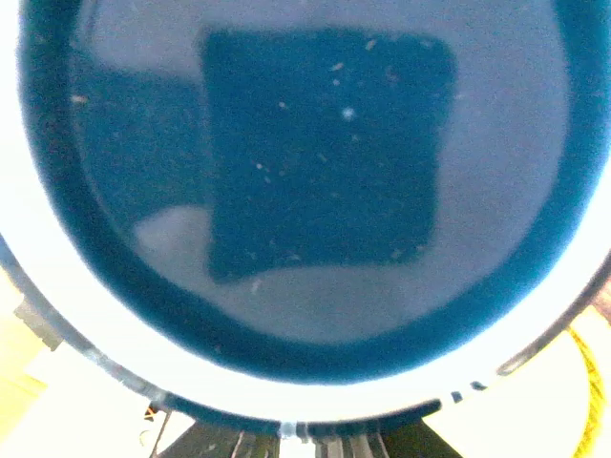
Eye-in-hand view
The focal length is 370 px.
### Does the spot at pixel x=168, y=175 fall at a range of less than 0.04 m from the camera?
no

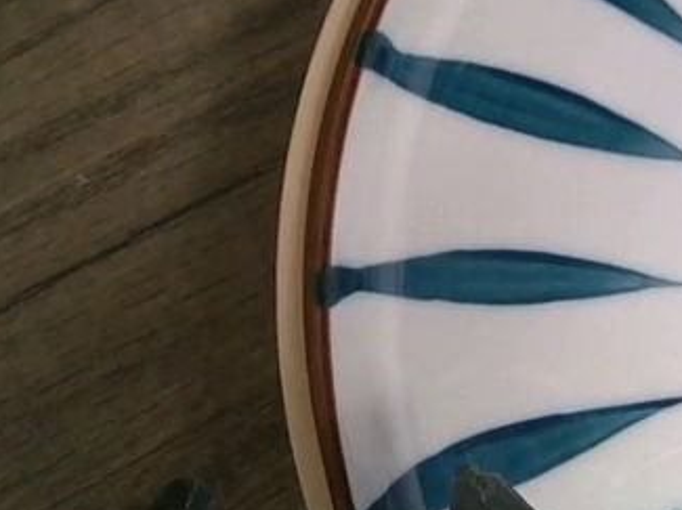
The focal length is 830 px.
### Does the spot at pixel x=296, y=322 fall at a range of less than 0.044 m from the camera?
no

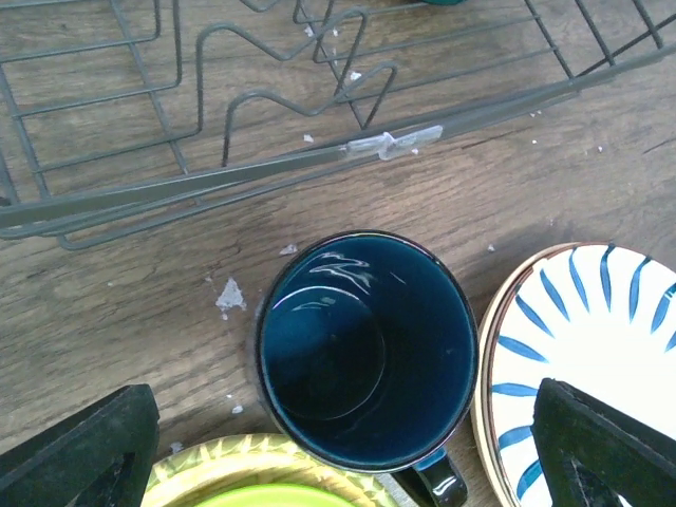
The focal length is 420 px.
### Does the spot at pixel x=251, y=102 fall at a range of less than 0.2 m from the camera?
no

